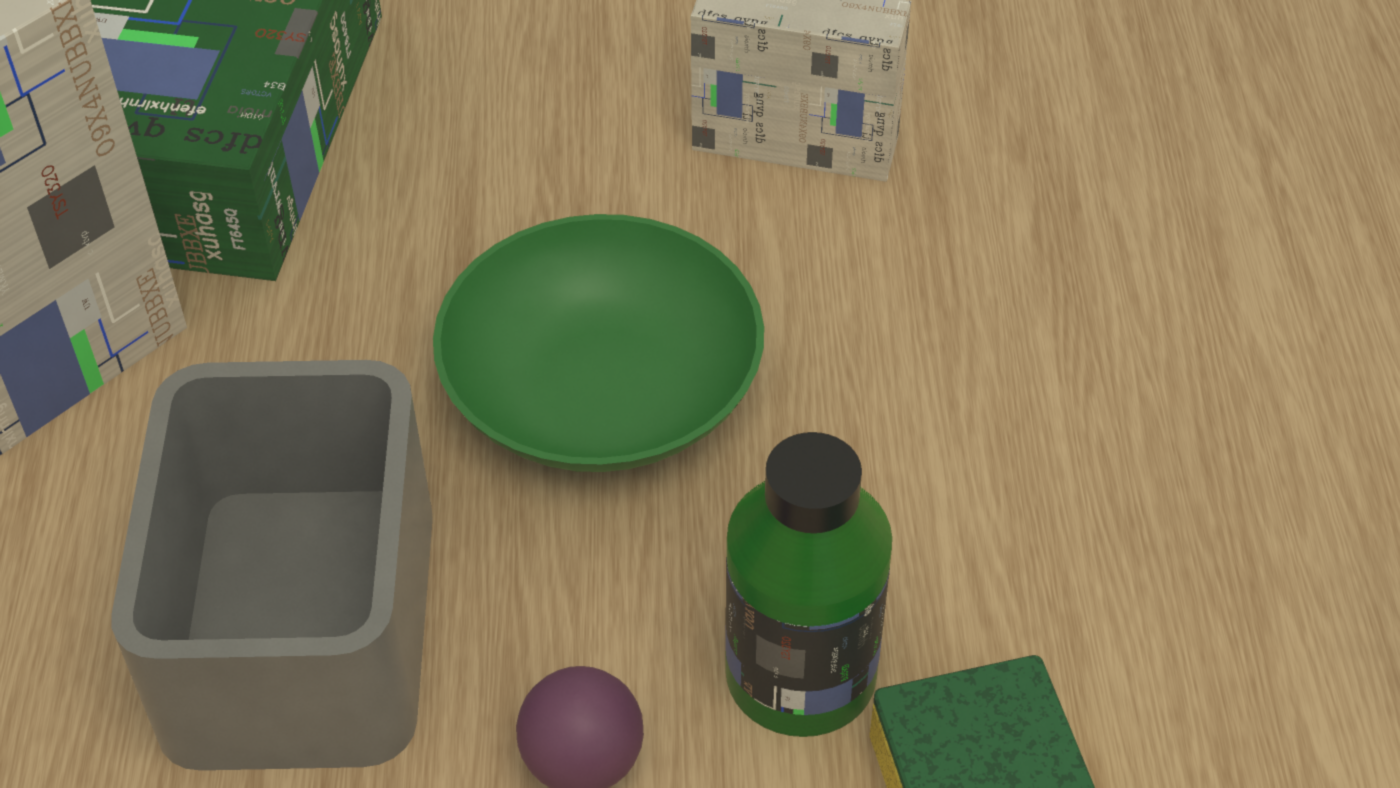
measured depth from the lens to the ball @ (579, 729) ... 67.5 cm
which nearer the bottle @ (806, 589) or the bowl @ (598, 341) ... the bottle
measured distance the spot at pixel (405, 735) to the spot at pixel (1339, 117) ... 49.5 cm
